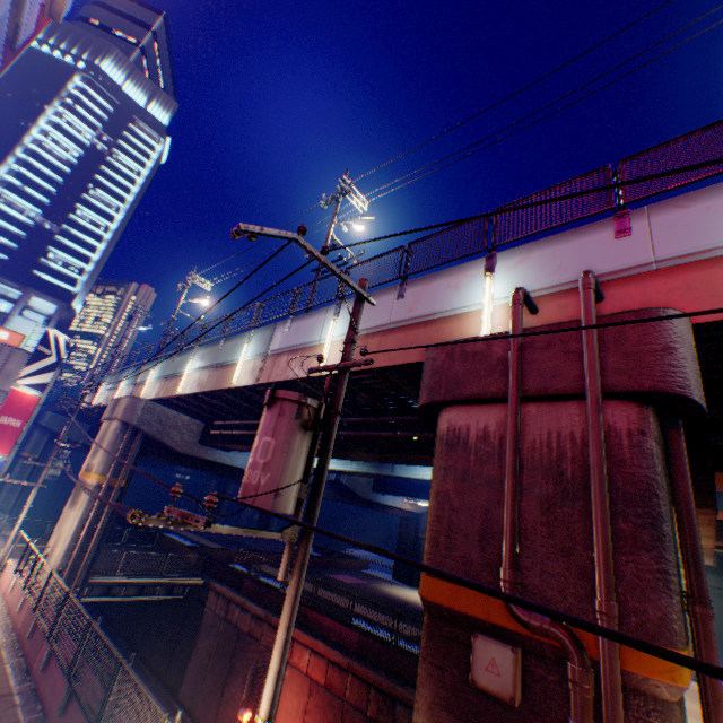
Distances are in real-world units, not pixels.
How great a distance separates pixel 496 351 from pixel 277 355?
850cm

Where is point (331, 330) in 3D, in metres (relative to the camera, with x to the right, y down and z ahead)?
(-0.94, -0.97, 11.30)

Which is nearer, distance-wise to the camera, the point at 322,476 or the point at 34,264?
the point at 322,476

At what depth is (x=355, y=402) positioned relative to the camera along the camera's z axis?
43.7 feet

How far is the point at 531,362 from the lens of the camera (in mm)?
5977

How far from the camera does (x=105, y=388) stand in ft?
89.0

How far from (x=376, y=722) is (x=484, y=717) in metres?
12.9

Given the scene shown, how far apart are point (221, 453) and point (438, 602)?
19.8 metres

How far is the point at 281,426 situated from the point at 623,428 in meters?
4.65

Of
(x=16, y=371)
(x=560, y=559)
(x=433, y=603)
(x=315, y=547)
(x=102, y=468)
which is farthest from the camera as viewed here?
(x=315, y=547)

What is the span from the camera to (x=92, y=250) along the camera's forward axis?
5275 cm

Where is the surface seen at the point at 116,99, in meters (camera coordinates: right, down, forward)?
(-39.03, -41.73, 57.69)

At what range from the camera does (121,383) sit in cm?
2480

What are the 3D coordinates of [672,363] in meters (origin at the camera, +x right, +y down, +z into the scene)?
(4.15, 0.02, 4.82)

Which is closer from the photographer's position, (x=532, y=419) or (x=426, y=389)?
(x=532, y=419)

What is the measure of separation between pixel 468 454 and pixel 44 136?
71467 millimetres

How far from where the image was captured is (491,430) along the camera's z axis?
6.01m

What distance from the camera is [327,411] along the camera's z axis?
552 cm

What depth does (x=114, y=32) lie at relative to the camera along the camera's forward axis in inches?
2621

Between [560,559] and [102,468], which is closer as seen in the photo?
[560,559]

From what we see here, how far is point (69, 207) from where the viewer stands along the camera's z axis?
168ft

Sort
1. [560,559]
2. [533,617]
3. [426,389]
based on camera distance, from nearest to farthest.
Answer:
[533,617] → [560,559] → [426,389]

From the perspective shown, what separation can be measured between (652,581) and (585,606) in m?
0.80
